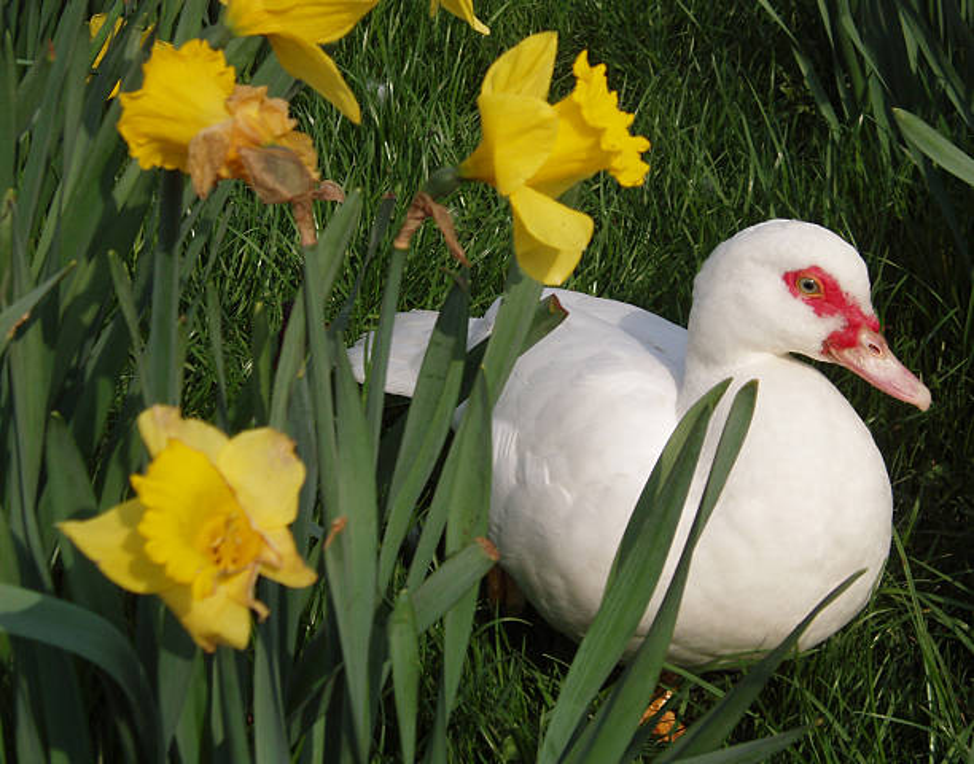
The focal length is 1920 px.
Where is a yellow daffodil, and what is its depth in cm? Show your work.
Position in the image: (202, 524)
Edges: (177, 616), (225, 435)
Size in pixels = sqrt((225 - 177)^2 + (616 - 435)^2) = 187 px
Actual size: about 6.2 cm
Depth = focal length * actual size / size in pixels = 1920 * 6.2 / 187 = 63.7 cm
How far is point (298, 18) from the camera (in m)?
0.691
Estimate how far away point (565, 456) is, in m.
1.046
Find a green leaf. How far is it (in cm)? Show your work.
Position in the image: (427, 424)
Edges: (382, 589), (465, 284)
Size in pixels = sqrt((465 - 382)^2 + (589 - 284)^2) = 316 px
Actual size: about 12.7 cm
Depth = focal length * actual size / size in pixels = 1920 * 12.7 / 316 = 77.2 cm
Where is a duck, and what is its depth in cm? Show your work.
Position in the image: (632, 416)
Edges: (494, 487), (928, 392)
Size in pixels = sqrt((928 - 494)^2 + (487 - 392)^2) = 444 px
Actual size: about 23.5 cm
Depth = focal length * actual size / size in pixels = 1920 * 23.5 / 444 = 101.6 cm
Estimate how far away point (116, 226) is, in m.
0.772
